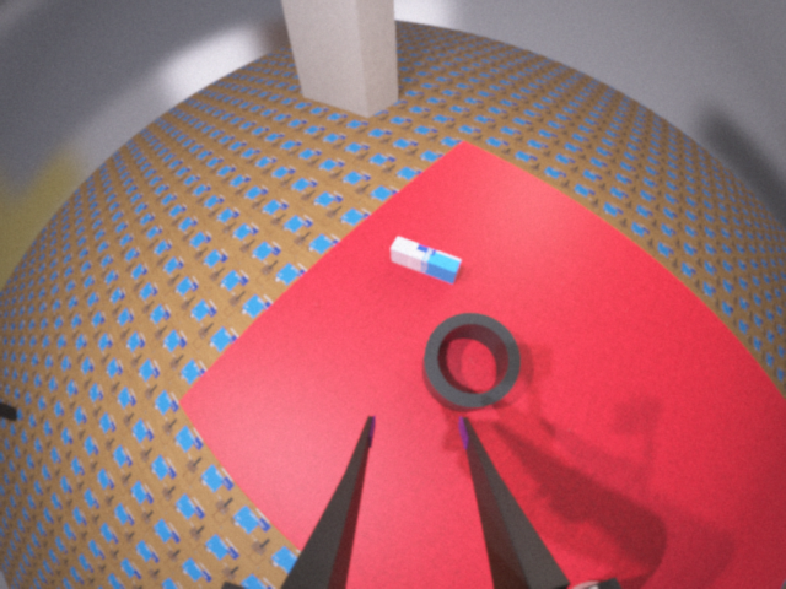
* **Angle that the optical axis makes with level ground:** 62 degrees
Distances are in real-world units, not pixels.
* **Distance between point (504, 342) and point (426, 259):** 6in
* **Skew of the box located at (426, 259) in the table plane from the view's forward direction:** 60 degrees
